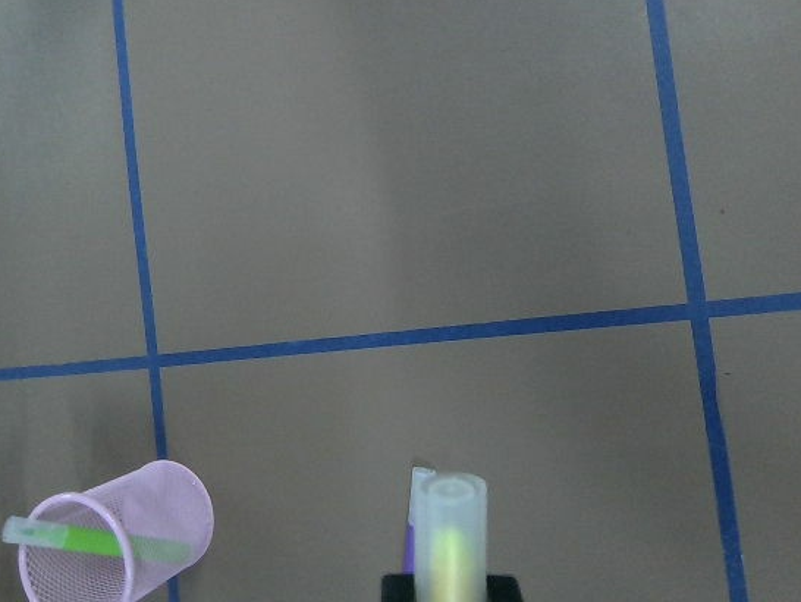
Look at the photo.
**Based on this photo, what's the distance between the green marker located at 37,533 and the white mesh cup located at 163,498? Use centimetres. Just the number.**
9.2

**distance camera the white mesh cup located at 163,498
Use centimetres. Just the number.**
50.2

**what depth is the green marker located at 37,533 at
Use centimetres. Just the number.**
42.9

